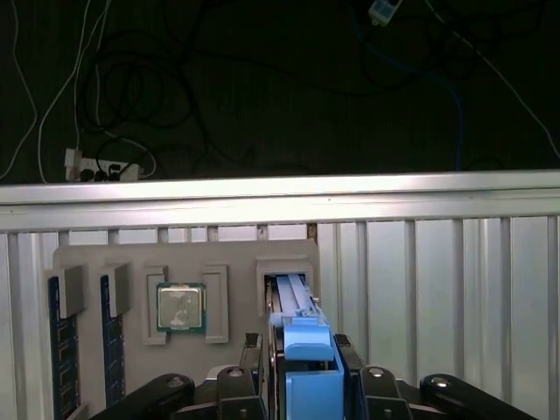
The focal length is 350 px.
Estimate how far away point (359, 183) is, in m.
0.277
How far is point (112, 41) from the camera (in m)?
1.092
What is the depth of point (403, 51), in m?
1.104
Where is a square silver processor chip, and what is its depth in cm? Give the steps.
Position in the image: (179, 301)
Edge pixels: (180, 284), (180, 330)
Apparent span = 330 - 284 = 46 px
Actual span ≈ 3.5 cm
Depth = focal length × actual span / apparent span = 350 × 3.5 / 46 = 26.6 cm
